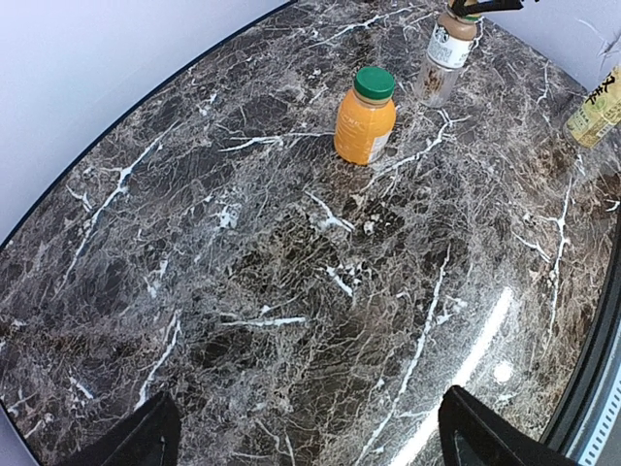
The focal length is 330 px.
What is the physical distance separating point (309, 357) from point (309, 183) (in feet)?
0.636

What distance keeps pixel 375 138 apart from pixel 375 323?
0.639ft

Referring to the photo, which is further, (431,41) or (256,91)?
(256,91)

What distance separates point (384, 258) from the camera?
35.3cm

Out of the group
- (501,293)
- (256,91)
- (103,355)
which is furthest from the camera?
(256,91)

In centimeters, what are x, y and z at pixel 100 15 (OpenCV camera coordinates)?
(-26.0, -28.1, 30.8)

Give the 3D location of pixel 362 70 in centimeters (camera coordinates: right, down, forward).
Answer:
(6.0, -16.3, 30.1)

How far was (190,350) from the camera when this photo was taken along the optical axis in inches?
12.39

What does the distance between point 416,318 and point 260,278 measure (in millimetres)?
170

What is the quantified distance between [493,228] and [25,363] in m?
0.614

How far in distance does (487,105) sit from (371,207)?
11.22 inches

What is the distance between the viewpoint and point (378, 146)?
361mm

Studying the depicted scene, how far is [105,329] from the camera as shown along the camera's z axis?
31.9 centimetres

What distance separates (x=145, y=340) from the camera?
1.040 feet

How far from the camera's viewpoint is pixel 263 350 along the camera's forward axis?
31.7 centimetres

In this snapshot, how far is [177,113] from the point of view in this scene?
16.85 inches

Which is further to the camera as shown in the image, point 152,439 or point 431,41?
point 431,41

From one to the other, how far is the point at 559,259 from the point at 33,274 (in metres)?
0.699

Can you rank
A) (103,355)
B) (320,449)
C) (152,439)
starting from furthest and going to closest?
(103,355), (320,449), (152,439)

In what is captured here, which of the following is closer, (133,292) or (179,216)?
(133,292)

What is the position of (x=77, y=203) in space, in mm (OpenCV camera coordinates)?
(-302, -41, 375)

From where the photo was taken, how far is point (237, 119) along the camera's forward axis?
1.381ft

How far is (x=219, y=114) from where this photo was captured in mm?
426
